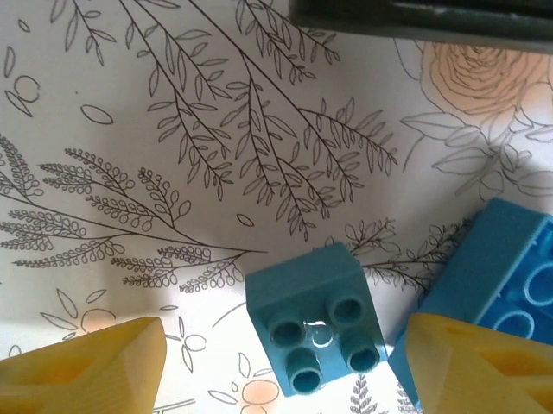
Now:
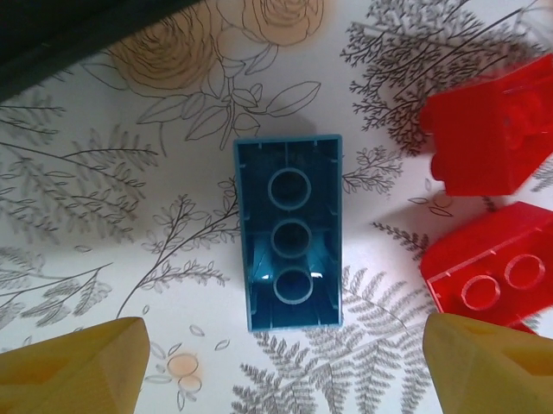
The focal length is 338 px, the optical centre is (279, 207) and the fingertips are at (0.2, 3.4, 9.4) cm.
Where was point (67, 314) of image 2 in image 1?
[171, 284]
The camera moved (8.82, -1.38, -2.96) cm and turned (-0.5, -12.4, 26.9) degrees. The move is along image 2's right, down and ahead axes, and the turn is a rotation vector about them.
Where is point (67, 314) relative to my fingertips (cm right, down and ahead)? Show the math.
Match in image 1: (171, 284)
Lens distortion: small
With the camera's turn undone = (171, 284) rotated by (0.5, 12.4, -26.9) degrees = (289, 301)
Parallax in x = 289 − 67 = 222 px
Pixels from centre = 289 − 279 = 10 px
Depth = (focal length × move right − pixels from centre × move ahead) ÷ parallax = (338 × 8.82 − 10 × (-2.96)) ÷ 222 = (2981.16 − (-29.6)) ÷ 222 = 3010.76 ÷ 222 = 13.6 cm
Right of the camera = (x − centre x) × depth ÷ focal length = (67 − 279) × 13.6 ÷ 338 = -8.5 cm
Down from the camera = (y − centre y) × depth ÷ focal length = (314 − 207) × 13.6 ÷ 338 = 4.3 cm
From the fingertips = (right, down, depth) − fingertips = (-8.5, 4.3, 13.6) − (0.2, 3.4, 9.4) = (-8.7, 0.9, 4.2) cm
Between the fingers? no
